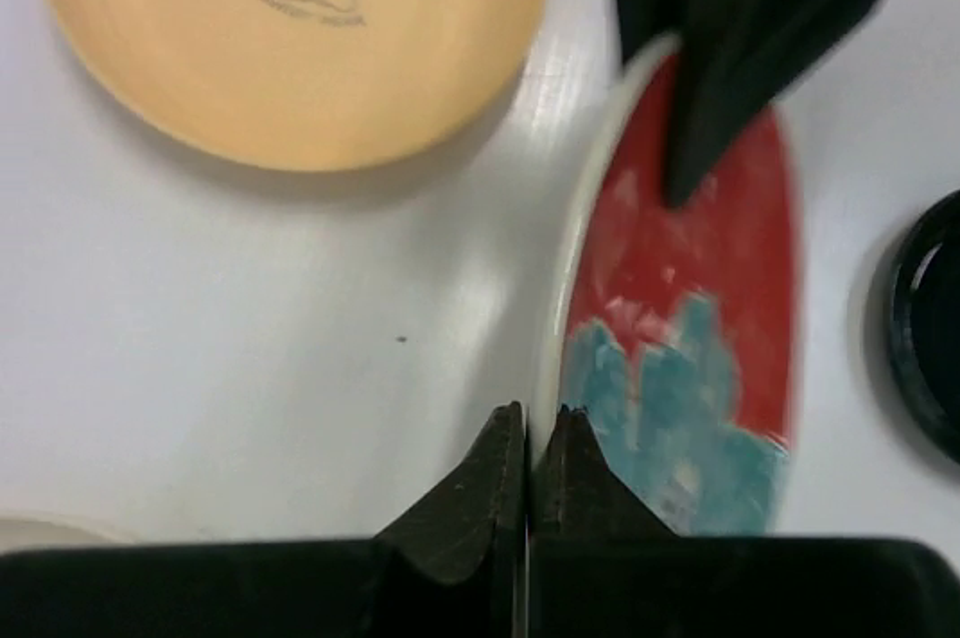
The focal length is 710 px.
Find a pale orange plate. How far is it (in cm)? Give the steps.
Location: (296, 18)
Edge pixels: (69, 42), (530, 42)
Size in the image = 530 - 69 = 461 px
Actual size ~ 17.7 cm
Distance = focal length * actual size / size in the image = 710 * 17.7 / 461 = 27.3 cm
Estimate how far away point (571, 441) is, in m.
0.122
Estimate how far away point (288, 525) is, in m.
0.284
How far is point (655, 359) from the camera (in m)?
0.220
